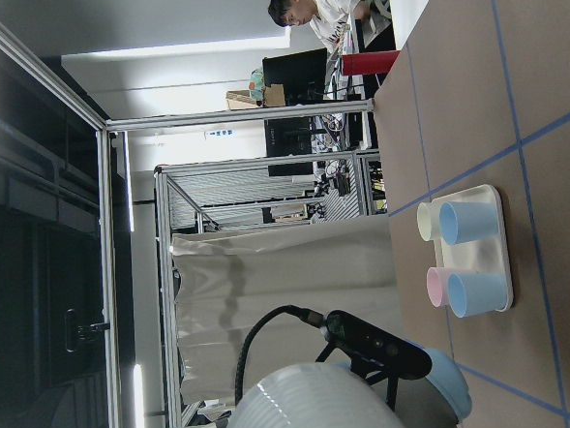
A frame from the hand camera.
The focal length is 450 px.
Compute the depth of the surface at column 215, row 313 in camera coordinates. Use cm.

200.7 cm

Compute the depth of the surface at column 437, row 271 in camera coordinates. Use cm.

85.4 cm

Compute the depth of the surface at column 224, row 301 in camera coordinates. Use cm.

202.4 cm

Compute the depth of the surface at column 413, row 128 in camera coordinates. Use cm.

115.6 cm

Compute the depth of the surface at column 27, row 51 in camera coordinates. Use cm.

101.0 cm

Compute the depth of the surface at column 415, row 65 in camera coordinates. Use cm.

109.9 cm

